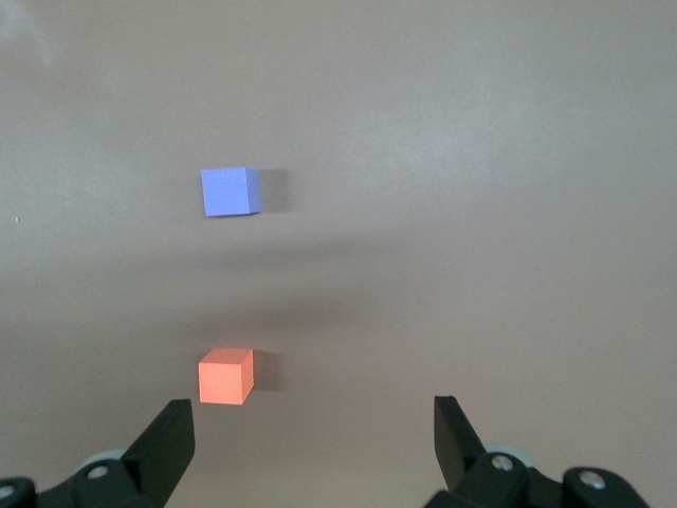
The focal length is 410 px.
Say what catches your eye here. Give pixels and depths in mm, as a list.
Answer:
- purple block (230, 192): 528 mm
- orange block (224, 376): 573 mm

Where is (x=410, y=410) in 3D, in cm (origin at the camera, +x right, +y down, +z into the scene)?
(10.7, 23.7, 62.6)

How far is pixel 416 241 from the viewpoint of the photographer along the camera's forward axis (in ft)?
1.913

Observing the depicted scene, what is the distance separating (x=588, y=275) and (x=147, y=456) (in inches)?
24.12

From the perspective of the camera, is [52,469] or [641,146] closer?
[641,146]

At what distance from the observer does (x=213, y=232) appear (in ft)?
1.975

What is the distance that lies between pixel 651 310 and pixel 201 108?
2.289 ft

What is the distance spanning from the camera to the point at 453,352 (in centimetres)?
60.7

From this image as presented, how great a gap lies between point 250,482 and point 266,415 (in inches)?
4.92

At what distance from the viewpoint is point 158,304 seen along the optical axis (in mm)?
627

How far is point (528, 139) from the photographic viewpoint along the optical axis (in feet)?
1.803

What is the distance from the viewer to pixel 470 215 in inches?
22.52

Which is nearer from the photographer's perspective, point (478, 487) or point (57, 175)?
point (478, 487)

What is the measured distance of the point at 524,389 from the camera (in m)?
0.608

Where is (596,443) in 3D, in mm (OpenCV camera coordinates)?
(386, 285, 614)

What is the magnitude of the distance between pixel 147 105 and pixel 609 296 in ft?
2.333

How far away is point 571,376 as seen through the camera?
0.599m

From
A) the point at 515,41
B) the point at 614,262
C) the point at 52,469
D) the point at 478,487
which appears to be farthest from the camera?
the point at 52,469
